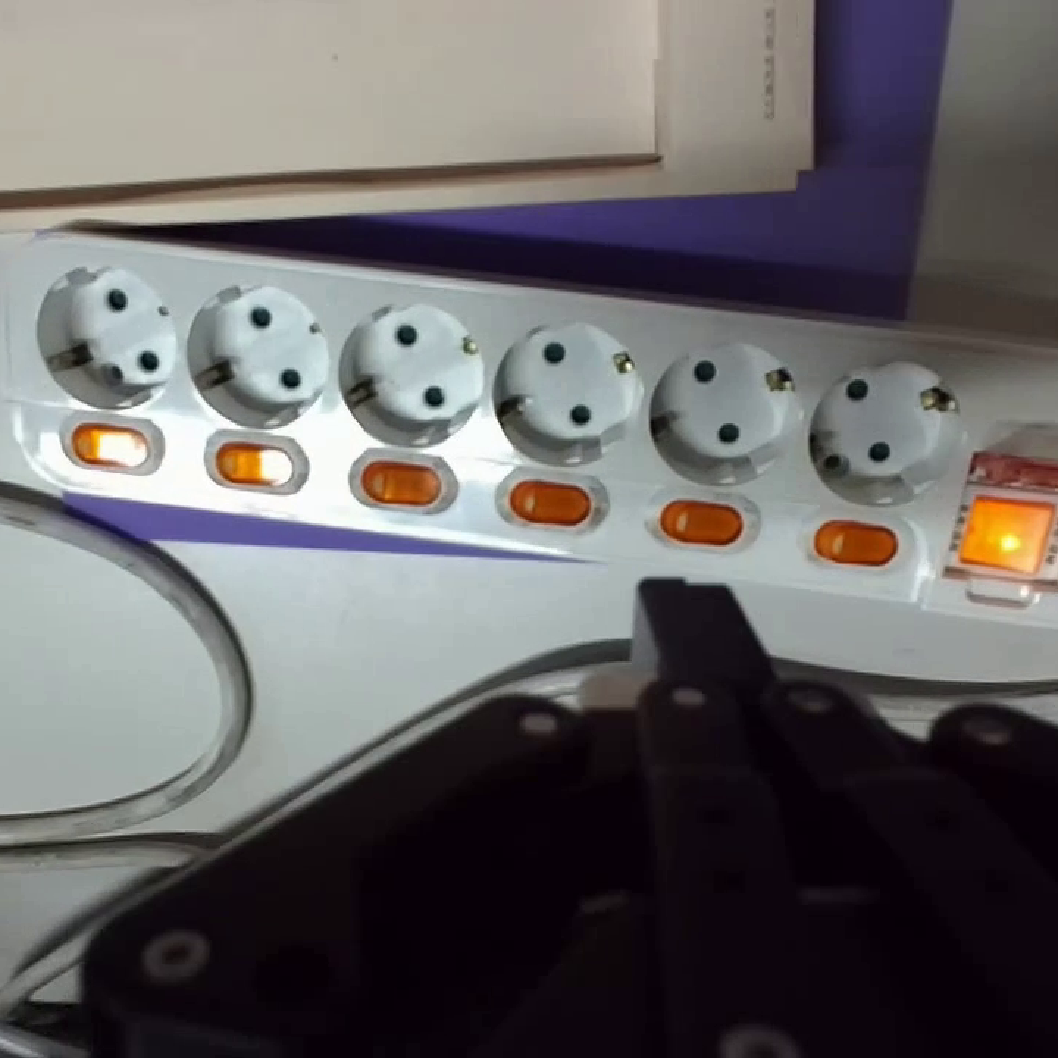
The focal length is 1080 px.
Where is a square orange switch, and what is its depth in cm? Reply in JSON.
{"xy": [1010, 523], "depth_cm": 28.7}
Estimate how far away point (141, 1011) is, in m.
0.08
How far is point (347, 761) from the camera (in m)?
0.37
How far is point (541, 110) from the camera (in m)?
0.30
